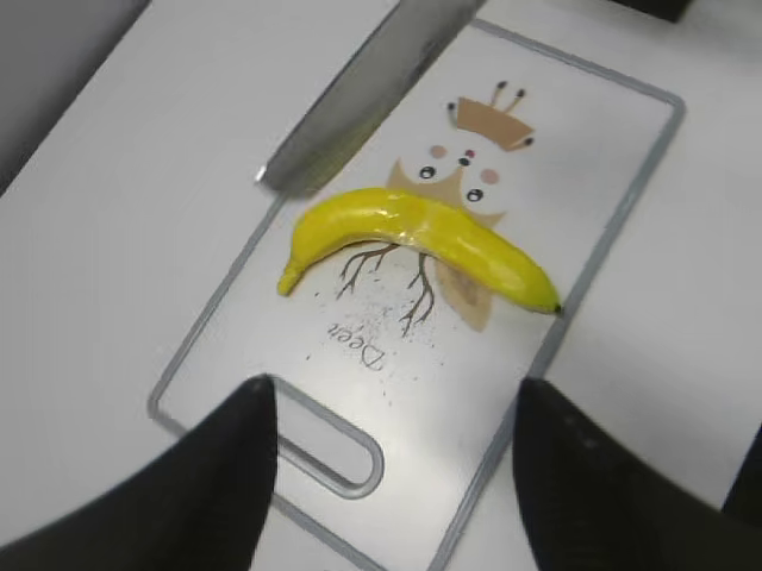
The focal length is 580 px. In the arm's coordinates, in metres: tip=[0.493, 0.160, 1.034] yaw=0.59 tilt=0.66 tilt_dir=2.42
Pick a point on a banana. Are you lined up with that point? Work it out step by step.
Banana: pixel (417, 238)
Where the gripper would land if lowered straight down: (469, 430)
Gap right in the picture: about -0.028 m
Gap up in the picture: about 0.117 m
Picture right, in the arm's axes = (cos(yaw), sin(yaw)) = (cos(0.59), sin(0.59)) = (0.831, 0.556)
Picture up, in the arm's axes = (-sin(yaw), cos(yaw)) = (-0.556, 0.831)
Move = gap right * picture right + gap up * picture up = -0.028 * (0.831, 0.556) + 0.117 * (-0.556, 0.831) = (-0.088, 0.082) m
New position = tip + move = (0.493, 0.160) + (-0.088, 0.082) = (0.405, 0.242) m
Length of the move = sqrt((-0.088)^2 + 0.082^2) = 0.120 m
Lined up (within 0.02 m)? 0.120 >= 0.02, so no
